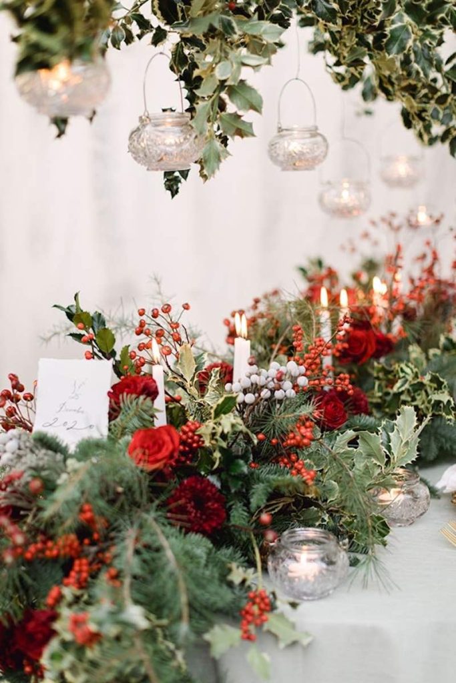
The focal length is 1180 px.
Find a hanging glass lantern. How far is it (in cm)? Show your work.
Pixel: (165, 138)
Endpoints: (149, 60), (173, 169)
Size in pixels = √((173 − 149)² + (169 − 60)²) = 112 px
True size ≈ 14.4 cm
Depth = focal length × true size ÷ size in pixels = 1180 × 14.4 ÷ 112 = 151.7 cm
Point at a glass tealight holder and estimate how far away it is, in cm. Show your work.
Pixel: (66, 87)
Endpoints: (19, 93), (110, 83)
Size in pixels = √((110 − 19)² + (93 − 83)²) = 92 px
True size ≈ 9.3 cm
Depth = focal length × true size ÷ size in pixels = 1180 × 9.3 ÷ 92 = 119.3 cm
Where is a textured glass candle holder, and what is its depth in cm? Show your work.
Pixel: (297, 140)
Endpoints: (296, 77), (298, 170)
Size in pixels = √((298 − 296)² + (170 − 77)²) = 93 px
True size ≈ 14.0 cm
Depth = focal length × true size ÷ size in pixels = 1180 × 14.0 ÷ 93 = 177.6 cm
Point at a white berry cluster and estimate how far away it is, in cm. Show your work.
Pixel: (268, 382)
Endpoints: (225, 391), (305, 374)
Size in pixels = √((305 − 225)² + (391 − 374)²) = 82 px
True size ≈ 9.8 cm
Depth = focal length × true size ÷ size in pixels = 1180 × 9.8 ÷ 82 = 141.0 cm
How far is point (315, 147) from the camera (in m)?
1.763
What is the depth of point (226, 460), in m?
1.352
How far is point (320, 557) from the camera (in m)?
1.302
